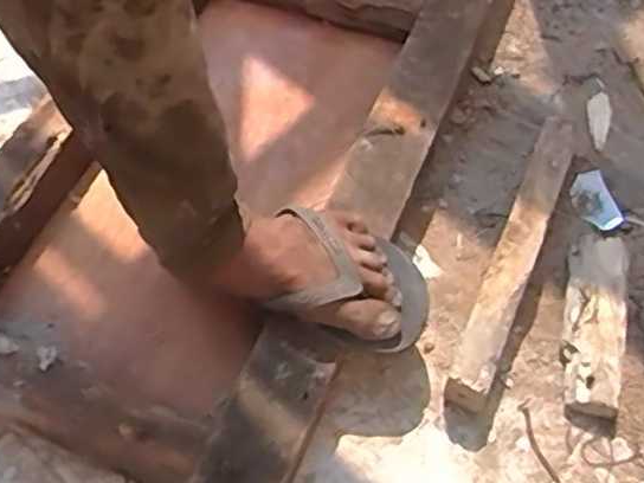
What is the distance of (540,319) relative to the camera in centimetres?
71.4

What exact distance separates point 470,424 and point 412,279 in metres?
0.139

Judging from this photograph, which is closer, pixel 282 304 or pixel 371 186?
pixel 282 304

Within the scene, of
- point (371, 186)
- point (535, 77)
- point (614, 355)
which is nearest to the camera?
point (614, 355)

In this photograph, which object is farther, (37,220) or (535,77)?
(535,77)

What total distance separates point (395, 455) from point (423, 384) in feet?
0.229

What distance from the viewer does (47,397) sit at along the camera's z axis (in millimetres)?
627

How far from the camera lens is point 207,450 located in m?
0.587

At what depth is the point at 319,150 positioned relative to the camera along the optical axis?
2.636ft

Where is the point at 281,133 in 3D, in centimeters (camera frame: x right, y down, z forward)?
(-4.6, -12.2, 83.6)

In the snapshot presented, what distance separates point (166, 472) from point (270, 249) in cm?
19.9

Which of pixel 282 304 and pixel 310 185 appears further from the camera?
pixel 310 185

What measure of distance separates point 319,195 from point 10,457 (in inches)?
15.18

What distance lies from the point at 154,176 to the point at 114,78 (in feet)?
0.300

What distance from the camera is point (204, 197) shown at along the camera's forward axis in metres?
0.576

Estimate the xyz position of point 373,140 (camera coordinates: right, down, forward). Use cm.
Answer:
(5.2, -10.3, 75.5)

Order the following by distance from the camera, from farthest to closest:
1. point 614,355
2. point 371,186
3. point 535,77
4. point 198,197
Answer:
point 535,77, point 371,186, point 614,355, point 198,197

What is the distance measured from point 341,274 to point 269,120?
0.289m

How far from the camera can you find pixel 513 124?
85.7 centimetres

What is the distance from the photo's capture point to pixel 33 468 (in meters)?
0.657

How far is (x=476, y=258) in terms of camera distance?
0.756 meters

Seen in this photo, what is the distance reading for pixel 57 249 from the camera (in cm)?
75.7

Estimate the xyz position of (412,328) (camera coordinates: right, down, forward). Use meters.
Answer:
(0.078, 0.075, 0.636)
